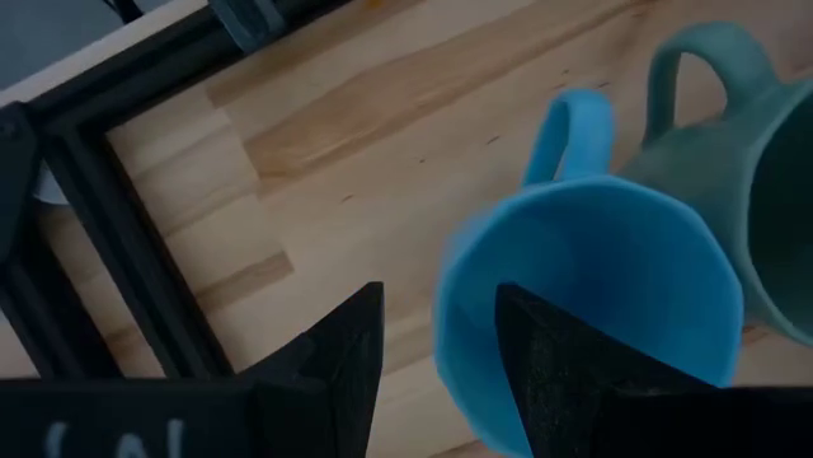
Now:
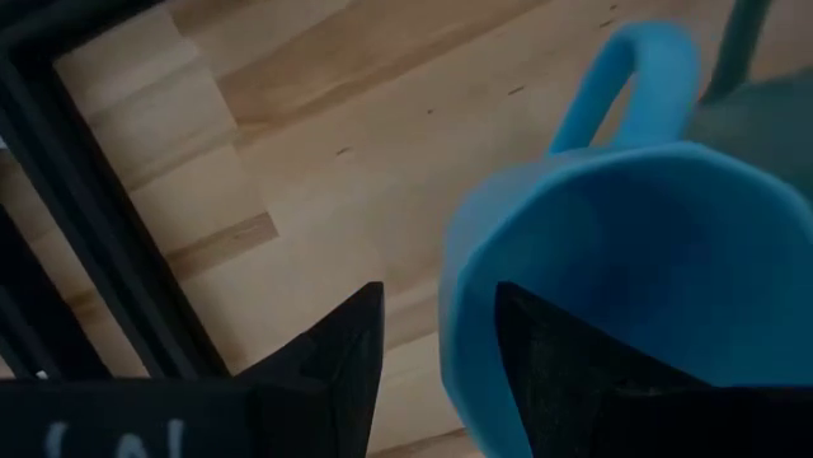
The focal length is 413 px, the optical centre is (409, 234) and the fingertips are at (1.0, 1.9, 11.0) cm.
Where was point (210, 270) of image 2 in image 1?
[234, 304]
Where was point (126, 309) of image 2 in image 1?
[161, 340]
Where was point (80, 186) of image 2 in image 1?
[127, 234]
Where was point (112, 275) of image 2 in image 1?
[150, 309]
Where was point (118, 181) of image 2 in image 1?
[156, 229]
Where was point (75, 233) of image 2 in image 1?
[120, 272]
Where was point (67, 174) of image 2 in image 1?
[117, 224]
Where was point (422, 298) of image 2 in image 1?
[419, 324]
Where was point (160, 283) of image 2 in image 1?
[191, 316]
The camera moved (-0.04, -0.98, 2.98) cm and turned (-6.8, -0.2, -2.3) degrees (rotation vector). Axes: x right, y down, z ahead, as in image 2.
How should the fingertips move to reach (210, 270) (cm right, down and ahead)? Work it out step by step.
Same point in image 1: (234, 304)
Lens distortion: small
Corrected for the turn = (234, 304) rotated by (6.8, 0.2, 2.3) degrees = (236, 247)
Disparity in x = 236 - 210 = 26 px
Pixels from centre = 236 - 409 = -173 px
Depth = (focal length * move right - pixels from centre * move ahead) / disparity = (413 * (-0.04) - (-173) * 2.98) / 26 = (-16.52 - (-515.54)) / 26 = 499.02 / 26 = 19.2 cm
Right of the camera: about -9.4 cm
Down from the camera: about 1.7 cm
Offset = (right, down, depth) - fingertips = (-9.4, 1.7, 19.2) - (1.0, 1.9, 11.0) = (-10.4, -0.2, 8.2) cm
Between the fingers? no
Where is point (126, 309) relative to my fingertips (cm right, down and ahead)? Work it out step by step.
Same point in image 1: (161, 340)
Lens distortion: small
Corrected for the turn = (161, 340) rotated by (6.8, 0.2, 2.3) degrees = (165, 279)
Disparity in x = 165 - 126 = 39 px
Pixels from centre = 165 - 409 = -244 px
Depth = (focal length * move right - pixels from centre * move ahead) / disparity = (413 * (-0.04) - (-244) * 2.98) / 39 = (-16.52 - (-727.12)) / 39 = 710.6 / 39 = 18.2 cm
Right of the camera: about -12.7 cm
Down from the camera: about 3.4 cm
Offset = (right, down, depth) - fingertips = (-12.7, 3.4, 18.2) - (1.0, 1.9, 11.0) = (-13.7, 1.5, 7.2) cm
Between the fingers? no
